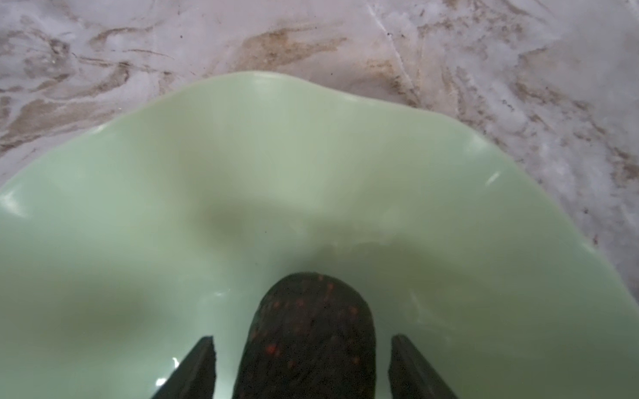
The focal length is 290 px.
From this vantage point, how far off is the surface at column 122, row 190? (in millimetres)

87 mm.

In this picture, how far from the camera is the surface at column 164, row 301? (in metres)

0.115 m.

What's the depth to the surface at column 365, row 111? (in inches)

3.4 in.

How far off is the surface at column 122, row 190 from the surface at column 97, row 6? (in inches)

5.0 in.

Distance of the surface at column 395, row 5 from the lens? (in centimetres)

16.2 cm.

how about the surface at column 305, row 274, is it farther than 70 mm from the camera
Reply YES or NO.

YES.

